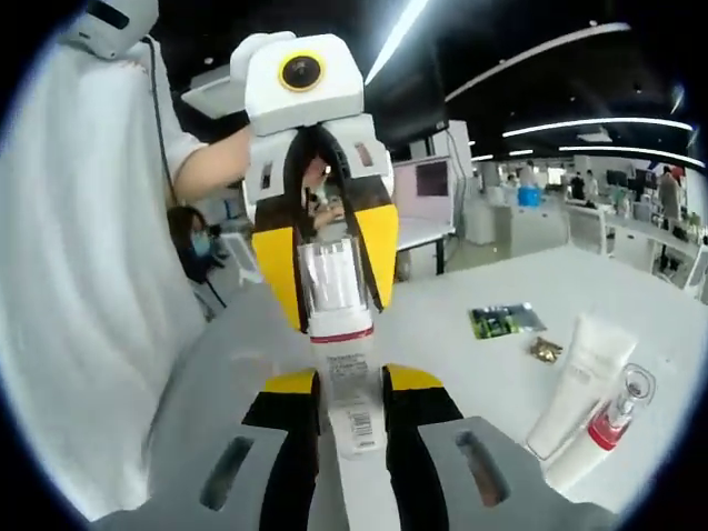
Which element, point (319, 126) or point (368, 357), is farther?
point (319, 126)

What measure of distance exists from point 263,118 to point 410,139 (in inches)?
25.11

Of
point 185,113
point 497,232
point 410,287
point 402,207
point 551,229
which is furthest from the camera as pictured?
point 497,232

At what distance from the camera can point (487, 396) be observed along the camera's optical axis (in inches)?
9.95

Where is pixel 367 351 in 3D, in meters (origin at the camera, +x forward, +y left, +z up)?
(0.096, -0.006, -0.037)

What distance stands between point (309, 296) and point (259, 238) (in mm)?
38

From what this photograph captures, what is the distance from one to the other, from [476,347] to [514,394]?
5.15 inches

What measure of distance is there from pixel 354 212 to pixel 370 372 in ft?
0.244

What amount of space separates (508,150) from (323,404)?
6.295 metres

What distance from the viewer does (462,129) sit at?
3.862 metres

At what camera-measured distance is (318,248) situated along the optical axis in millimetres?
96

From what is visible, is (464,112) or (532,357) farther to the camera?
(464,112)

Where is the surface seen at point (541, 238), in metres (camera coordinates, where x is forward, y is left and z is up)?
(2.050, -2.148, 0.312)

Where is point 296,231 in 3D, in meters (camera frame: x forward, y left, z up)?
(0.109, 0.027, 0.016)

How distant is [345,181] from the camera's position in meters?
0.120

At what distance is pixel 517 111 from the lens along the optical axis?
9.666 feet

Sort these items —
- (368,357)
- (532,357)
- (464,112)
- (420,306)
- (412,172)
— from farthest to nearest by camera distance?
(464,112) → (412,172) → (420,306) → (532,357) → (368,357)

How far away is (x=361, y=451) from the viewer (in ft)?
0.299

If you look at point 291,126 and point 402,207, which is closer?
point 291,126

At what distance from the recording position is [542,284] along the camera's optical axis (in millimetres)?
512

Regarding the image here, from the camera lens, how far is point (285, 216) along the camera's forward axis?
10.9 centimetres

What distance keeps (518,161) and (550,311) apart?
5825 mm

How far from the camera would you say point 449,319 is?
466 mm
